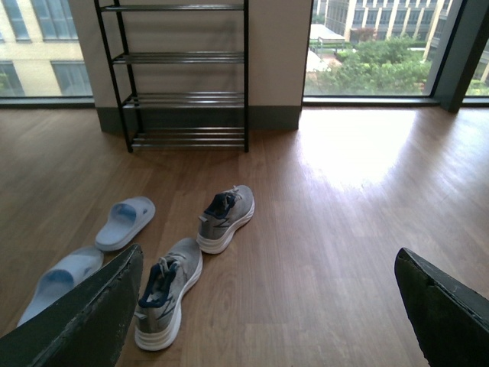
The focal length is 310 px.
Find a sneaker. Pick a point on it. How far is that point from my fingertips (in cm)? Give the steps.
Where the fingertips would meet: pixel (268, 255), depth ≈ 10.0 cm
Sneaker: pixel (231, 208), depth ≈ 81.5 cm
Ahead = object depth − fingertip depth = 81.5 − 10.0 = 71.5 cm
Right of the fingertips ≈ -4.2 cm
Down from the fingertips ≈ 3.4 cm
Straight-line distance = √(ahead² + right² + down²) = √(71.5² + (-4.2)² + 3.4²) = 71.7 cm
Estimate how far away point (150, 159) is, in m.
1.224
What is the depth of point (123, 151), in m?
1.290
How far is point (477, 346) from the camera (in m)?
0.068
